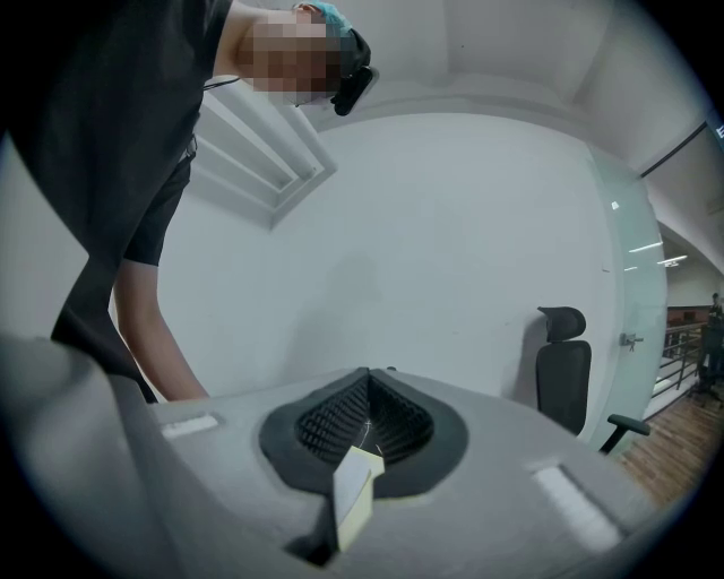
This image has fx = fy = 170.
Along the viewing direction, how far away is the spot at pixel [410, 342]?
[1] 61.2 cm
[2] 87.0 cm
2
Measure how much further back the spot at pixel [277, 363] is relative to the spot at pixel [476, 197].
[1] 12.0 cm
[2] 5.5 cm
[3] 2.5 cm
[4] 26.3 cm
4
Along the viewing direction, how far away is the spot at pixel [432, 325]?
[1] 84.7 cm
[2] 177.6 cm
1
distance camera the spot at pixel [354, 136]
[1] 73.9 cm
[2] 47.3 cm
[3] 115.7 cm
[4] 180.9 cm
3
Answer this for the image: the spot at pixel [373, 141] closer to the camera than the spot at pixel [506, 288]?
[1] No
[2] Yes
1
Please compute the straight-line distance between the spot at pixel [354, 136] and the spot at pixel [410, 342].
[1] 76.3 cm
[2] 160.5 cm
2
